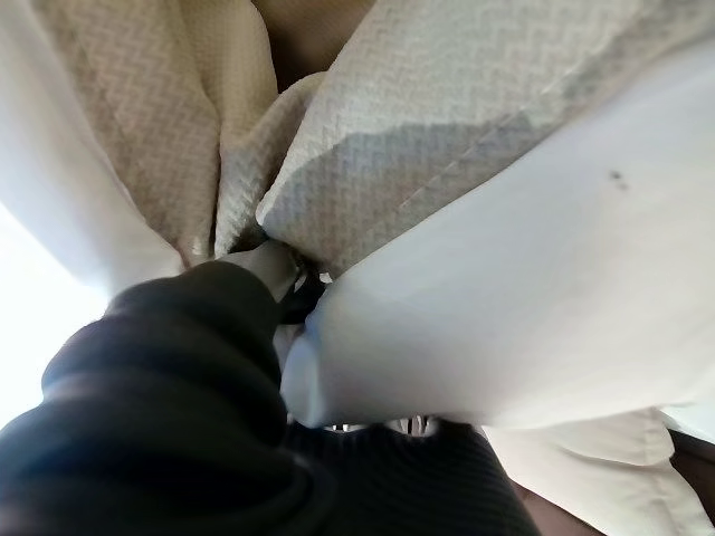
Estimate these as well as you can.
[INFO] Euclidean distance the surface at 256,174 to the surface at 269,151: 0.8 centimeters
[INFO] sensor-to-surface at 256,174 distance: 9.6 centimeters
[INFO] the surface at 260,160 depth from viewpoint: 9.5 centimeters
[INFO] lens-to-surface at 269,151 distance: 9.5 centimeters
